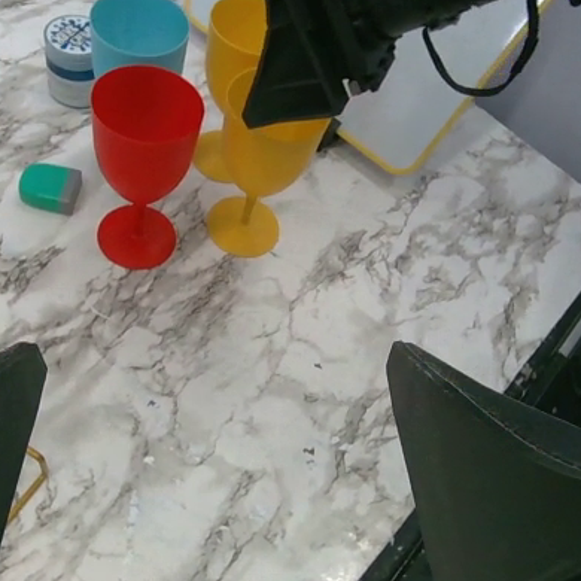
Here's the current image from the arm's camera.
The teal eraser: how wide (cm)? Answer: 5.5
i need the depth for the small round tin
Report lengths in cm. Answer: 58.7
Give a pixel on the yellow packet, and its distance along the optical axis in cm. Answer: No yellow packet visible.
